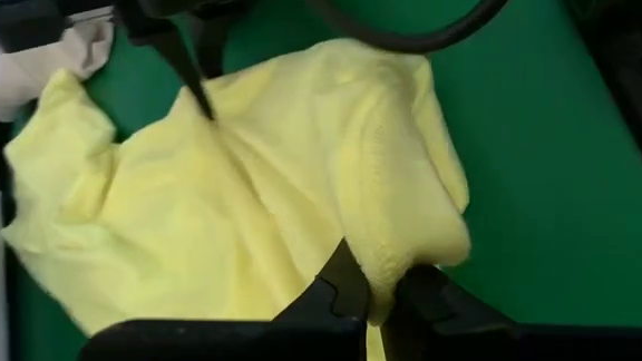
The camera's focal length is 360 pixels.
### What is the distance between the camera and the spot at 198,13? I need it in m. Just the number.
0.228

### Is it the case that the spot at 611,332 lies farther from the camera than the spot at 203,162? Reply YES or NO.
NO

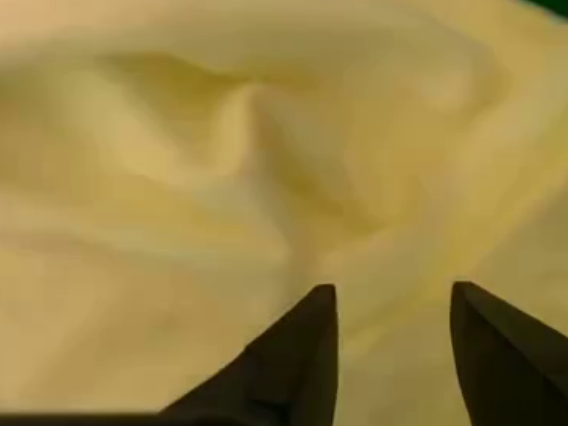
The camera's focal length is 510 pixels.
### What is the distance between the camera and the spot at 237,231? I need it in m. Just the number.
0.151

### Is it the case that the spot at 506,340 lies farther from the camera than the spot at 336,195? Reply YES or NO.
NO

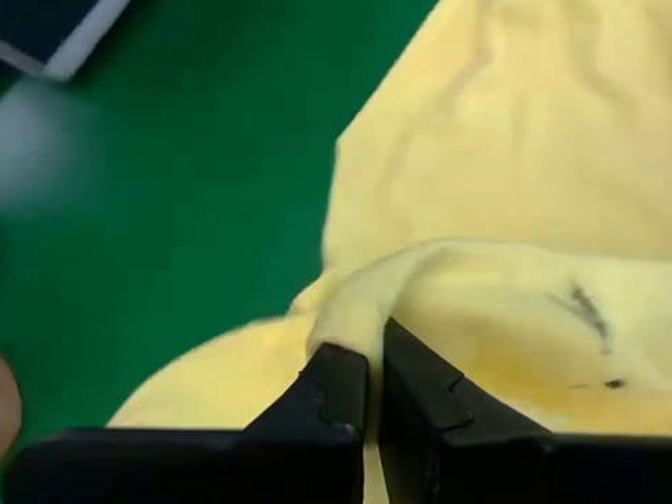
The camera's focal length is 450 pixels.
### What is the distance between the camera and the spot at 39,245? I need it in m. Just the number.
0.279

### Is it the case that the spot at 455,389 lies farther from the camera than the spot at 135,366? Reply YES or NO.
NO

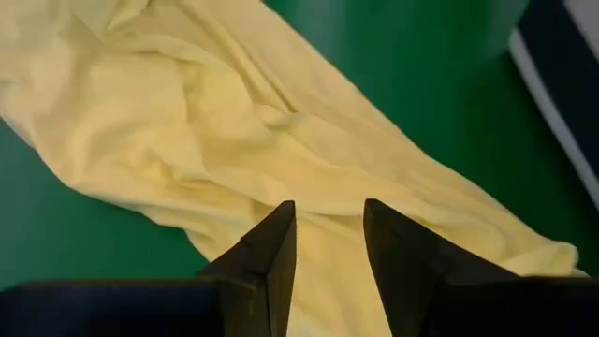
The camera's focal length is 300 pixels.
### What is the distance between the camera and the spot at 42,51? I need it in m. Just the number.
0.281

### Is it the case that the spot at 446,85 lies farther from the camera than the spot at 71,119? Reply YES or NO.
YES

